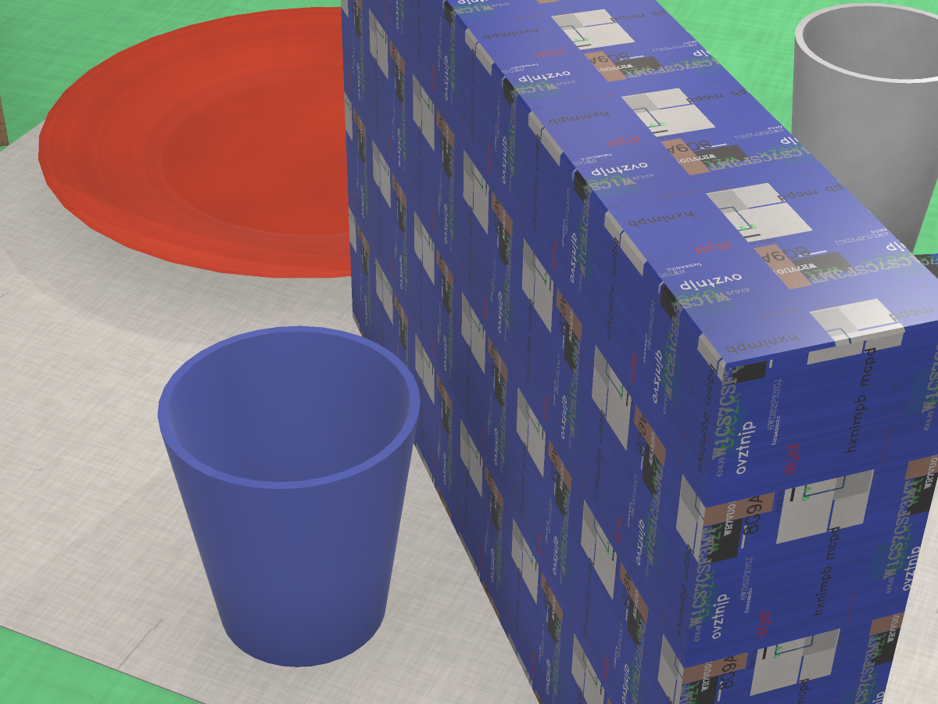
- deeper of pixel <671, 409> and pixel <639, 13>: pixel <639, 13>
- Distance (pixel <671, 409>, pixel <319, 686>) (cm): 20.1
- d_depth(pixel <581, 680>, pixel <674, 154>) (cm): 6.4
